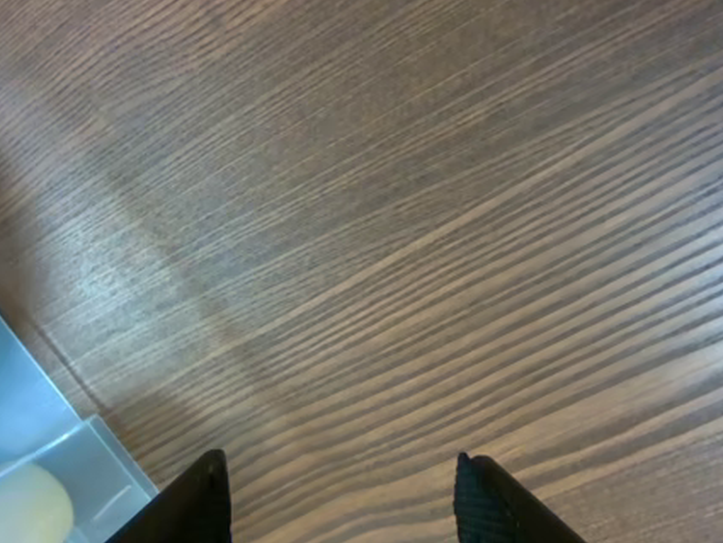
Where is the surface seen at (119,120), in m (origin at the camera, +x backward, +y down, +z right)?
(-0.264, -0.073, -0.116)

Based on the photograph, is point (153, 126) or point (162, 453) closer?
point (153, 126)

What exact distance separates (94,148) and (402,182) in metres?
0.15

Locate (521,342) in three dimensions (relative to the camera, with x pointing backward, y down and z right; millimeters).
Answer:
(-260, 34, 75)

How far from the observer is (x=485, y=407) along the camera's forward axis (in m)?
0.27

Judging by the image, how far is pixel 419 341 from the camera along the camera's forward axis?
0.27m

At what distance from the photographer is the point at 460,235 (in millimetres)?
253

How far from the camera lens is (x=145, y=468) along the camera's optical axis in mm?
311

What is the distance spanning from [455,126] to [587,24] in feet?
0.21

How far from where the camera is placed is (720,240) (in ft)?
0.78

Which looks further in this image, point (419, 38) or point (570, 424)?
point (570, 424)

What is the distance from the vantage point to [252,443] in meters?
0.30

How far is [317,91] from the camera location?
247mm

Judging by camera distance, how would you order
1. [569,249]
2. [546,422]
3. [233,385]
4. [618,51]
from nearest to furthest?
[618,51]
[569,249]
[546,422]
[233,385]

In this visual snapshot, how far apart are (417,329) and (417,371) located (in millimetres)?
22

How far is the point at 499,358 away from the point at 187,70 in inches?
7.80

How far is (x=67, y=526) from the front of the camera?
0.30 m

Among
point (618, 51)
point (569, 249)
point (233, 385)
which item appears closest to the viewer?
point (618, 51)

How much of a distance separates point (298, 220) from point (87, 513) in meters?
0.22

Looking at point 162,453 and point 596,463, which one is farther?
point 162,453

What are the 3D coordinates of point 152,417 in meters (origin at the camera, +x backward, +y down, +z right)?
(-0.302, 0.081, -0.115)

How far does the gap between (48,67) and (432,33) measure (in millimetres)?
183

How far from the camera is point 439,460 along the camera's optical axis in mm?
282
